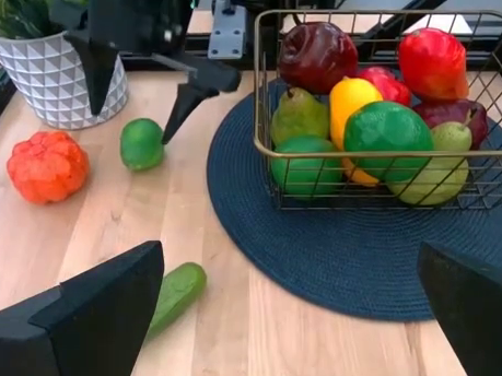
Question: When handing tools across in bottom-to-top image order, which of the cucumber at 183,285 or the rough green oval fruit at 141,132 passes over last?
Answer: the rough green oval fruit

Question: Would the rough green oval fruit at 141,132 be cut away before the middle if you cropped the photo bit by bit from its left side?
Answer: yes

